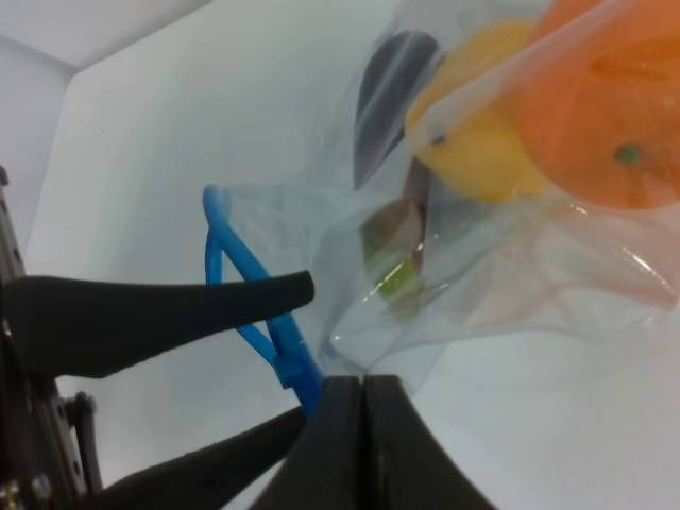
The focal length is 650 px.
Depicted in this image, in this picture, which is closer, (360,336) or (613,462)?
(613,462)

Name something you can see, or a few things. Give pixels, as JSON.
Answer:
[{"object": "yellow fruit", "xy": [478, 137]}]

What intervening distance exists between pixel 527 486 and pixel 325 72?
0.279 meters

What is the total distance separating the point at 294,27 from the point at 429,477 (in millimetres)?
425

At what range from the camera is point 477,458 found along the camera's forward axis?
0.293 m

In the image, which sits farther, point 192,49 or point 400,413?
point 192,49

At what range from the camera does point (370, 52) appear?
39.9 cm

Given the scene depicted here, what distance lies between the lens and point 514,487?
0.913ft

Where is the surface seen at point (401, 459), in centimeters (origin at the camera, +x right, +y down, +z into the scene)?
(0.8, 2.7, 8.7)

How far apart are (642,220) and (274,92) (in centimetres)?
28.0

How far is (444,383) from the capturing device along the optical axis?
0.314 metres

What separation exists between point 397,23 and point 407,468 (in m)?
0.346

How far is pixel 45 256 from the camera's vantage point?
2.274 feet

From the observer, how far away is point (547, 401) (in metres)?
0.276

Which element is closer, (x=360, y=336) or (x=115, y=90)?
(x=360, y=336)

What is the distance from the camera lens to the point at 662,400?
24.6 centimetres

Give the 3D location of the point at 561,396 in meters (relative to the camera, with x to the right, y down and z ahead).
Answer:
(0.091, 0.059, 0.273)

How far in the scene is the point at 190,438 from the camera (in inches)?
17.62
